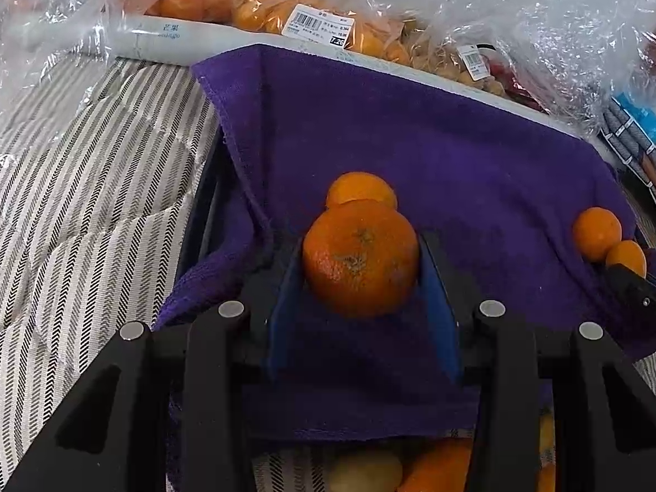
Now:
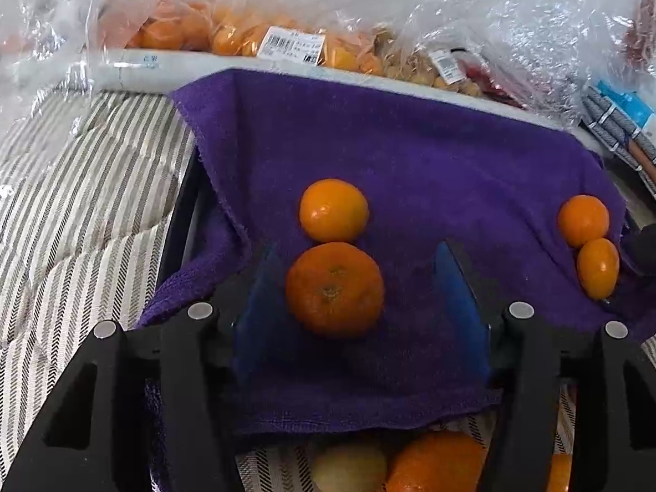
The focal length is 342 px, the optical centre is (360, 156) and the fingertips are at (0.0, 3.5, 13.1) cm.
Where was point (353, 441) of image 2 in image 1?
[370, 448]
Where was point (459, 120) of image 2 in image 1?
[484, 119]
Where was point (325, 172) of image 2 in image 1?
[351, 163]
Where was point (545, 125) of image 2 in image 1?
[566, 131]
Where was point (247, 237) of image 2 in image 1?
[270, 228]
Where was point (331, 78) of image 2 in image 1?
[361, 64]
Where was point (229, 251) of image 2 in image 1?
[252, 242]
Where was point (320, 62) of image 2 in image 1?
[348, 45]
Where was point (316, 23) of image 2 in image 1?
[345, 5]
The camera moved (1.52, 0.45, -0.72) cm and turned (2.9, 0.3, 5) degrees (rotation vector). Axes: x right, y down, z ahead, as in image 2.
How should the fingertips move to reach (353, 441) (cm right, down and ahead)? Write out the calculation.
Same point in image 1: (370, 448)
Lens distortion: too large to triangulate
Estimated depth ≈ 9.8 cm
Right of the camera ≈ -0.3 cm
Down from the camera ≈ 11.1 cm
Offset = (right, down, depth) − fingertips = (-0.3, 11.1, 9.8) − (0.0, 3.5, 13.1) = (-0.3, 7.6, -3.3) cm
Between the fingers? no
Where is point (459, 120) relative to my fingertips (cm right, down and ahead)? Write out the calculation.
Same point in image 1: (484, 119)
Lens distortion: too large to triangulate
Estimated depth ≈ 26.6 cm
Right of the camera ≈ 8.0 cm
Down from the camera ≈ -2.9 cm
Offset = (right, down, depth) − fingertips = (8.0, -2.9, 26.6) − (0.0, 3.5, 13.1) = (8.0, -6.4, 13.5) cm
Between the fingers? no
